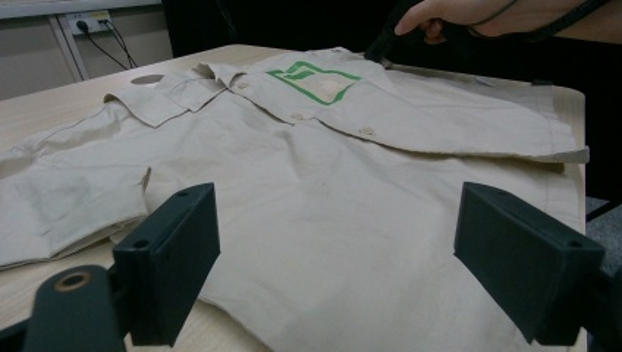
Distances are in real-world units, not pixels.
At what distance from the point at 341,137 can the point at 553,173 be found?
0.166m

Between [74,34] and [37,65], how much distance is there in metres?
0.195

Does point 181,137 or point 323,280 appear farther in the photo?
point 181,137

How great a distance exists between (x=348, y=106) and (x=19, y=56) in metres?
1.562

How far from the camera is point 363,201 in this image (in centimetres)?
21.1

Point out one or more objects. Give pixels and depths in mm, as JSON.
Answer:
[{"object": "shirt", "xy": [330, 176], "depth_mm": 236}]

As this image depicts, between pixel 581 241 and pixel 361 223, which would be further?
pixel 361 223

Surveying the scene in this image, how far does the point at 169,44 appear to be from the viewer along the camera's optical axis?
1682mm

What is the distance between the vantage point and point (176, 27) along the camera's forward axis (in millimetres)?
1374

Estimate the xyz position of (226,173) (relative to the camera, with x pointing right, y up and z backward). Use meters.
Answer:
(-0.064, 0.002, -0.244)

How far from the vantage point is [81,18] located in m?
1.356

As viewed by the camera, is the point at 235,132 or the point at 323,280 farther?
the point at 235,132

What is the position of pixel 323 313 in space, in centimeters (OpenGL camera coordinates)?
(0.6, -6.2, -14.4)

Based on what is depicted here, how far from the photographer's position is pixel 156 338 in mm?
69

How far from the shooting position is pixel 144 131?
1.026 ft

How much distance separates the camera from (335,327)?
13.8cm

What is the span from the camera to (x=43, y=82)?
1.350 meters

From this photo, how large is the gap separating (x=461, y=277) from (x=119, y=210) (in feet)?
0.670
